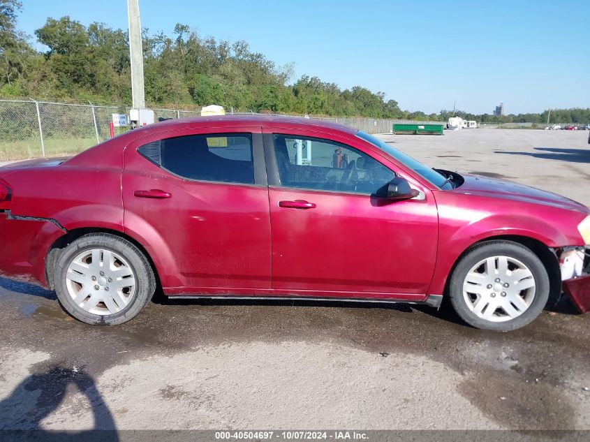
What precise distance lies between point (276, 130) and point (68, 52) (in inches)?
1669

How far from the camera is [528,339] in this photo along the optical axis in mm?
3504

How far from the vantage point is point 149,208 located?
3545mm

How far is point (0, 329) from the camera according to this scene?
12.1 ft

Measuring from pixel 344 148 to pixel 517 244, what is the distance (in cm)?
152

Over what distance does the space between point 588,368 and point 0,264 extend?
4471 millimetres

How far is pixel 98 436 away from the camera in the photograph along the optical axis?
240 cm

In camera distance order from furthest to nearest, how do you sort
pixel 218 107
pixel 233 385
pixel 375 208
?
pixel 218 107
pixel 375 208
pixel 233 385

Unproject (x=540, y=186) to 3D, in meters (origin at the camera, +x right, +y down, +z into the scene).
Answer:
(6.10, -0.85, 11.36)

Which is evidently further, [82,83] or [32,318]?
[82,83]

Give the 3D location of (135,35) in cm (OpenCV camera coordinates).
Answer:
(-427, -496, 1227)

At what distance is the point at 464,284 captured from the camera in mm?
3543

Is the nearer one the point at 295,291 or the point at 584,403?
the point at 584,403

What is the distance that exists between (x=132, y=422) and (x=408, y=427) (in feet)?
4.97

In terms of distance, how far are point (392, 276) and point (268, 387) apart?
130 centimetres

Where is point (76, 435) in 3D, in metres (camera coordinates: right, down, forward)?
(-1.15, 1.13, 2.41)

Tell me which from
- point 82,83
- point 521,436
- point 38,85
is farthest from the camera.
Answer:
point 82,83

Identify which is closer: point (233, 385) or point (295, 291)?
point (233, 385)

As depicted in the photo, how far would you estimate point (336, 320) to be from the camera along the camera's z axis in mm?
3826

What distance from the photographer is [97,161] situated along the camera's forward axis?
3670 millimetres

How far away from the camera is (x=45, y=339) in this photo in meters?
3.50

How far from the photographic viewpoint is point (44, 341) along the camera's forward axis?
3.47m

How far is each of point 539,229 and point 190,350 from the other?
2.74 metres
